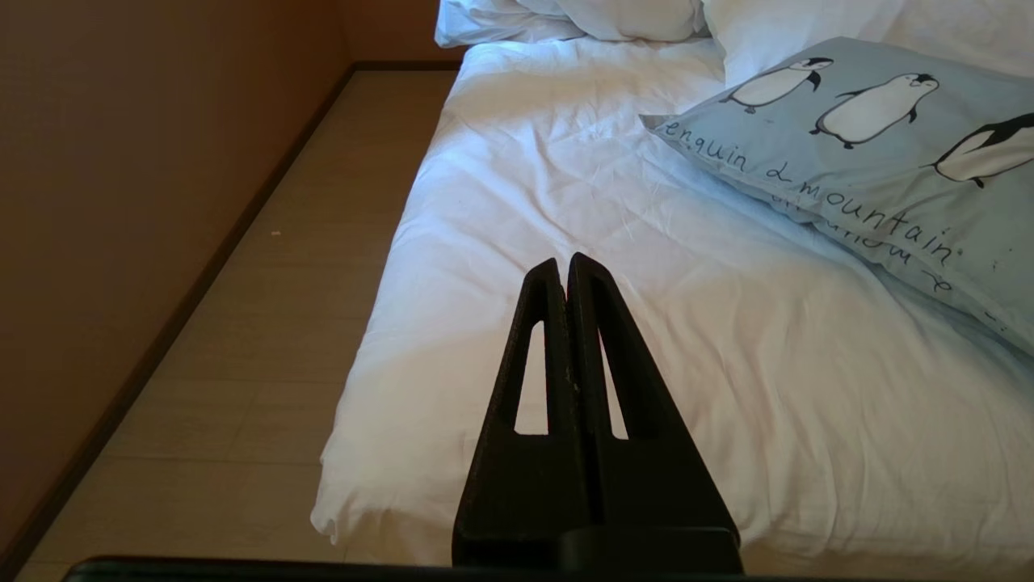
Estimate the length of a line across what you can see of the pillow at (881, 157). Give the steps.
Real span ~ 23.2 cm
Endpoints: (834, 240), (939, 58)
Span in pixels = sqrt((939 - 834)**2 + (240 - 58)**2) = 210 px
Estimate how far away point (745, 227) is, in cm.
62.0
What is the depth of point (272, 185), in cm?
175.3
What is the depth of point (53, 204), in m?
0.990
